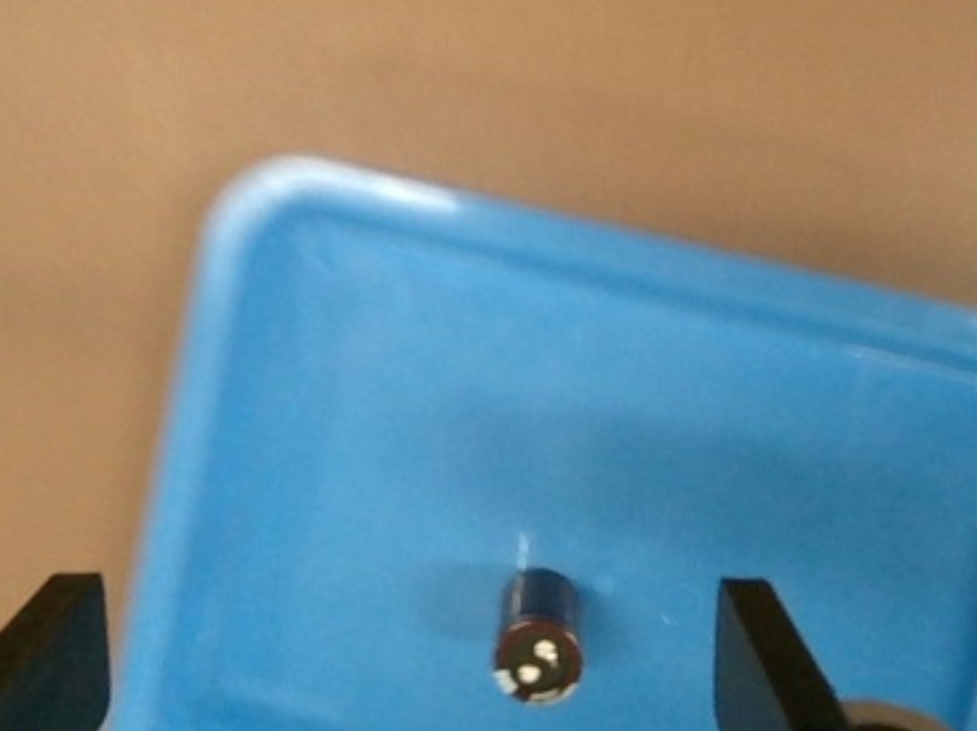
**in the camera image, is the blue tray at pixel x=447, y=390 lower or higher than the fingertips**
higher

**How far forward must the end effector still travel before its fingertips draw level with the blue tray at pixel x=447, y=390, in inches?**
~8 in

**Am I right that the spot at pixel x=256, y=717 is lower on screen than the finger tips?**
yes

